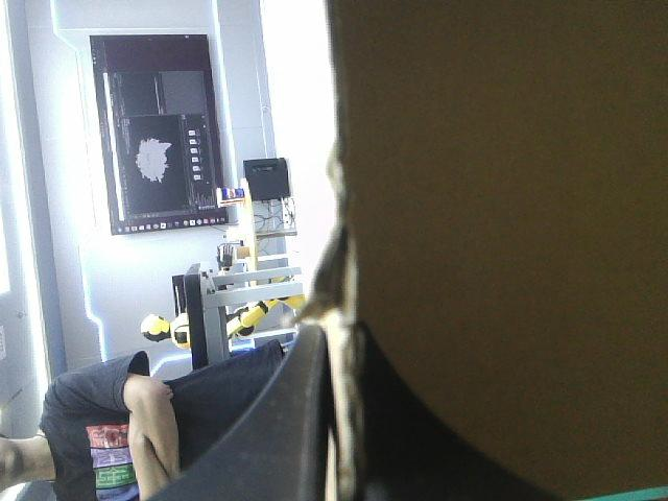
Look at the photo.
> How much distance lies between point (223,478) and point (47,20), point to point? In meters, please. Round it. Reply in plain English.
About 5.2 m apart.
> If I drew a straight line from point (58,227) to point (214,214), how long would it be? In meters, please. Round it. Reply in plain English.
About 1.3 m.
> Checking: how far is point (180,181) from point (212,432)? In meters, please. Round it. Reply in plain English.
Estimated: 3.5 m.
> What depth does the camera see point (47,20) at? In meters, please. Round it. Reply in plain English.
Depth: 4.3 m.
> How far from the camera would you say point (58,227) is? In meters, please. Round it. Reply in plain English.
4.4 m from the camera.
> How far is point (214,214) from where the picture was taken? In meters, please. Round it. Reply in plain English.
About 4.6 m from the camera.
> I'd like the distance from the camera to point (71,175). In meters, please. Round it. Reply in plain English.
Depth: 4.4 m.
> Work out how far point (212,432) is from the camera's viewpoint. In meters, please. Round it. Reply in plain English.
Looks like 1.3 m.
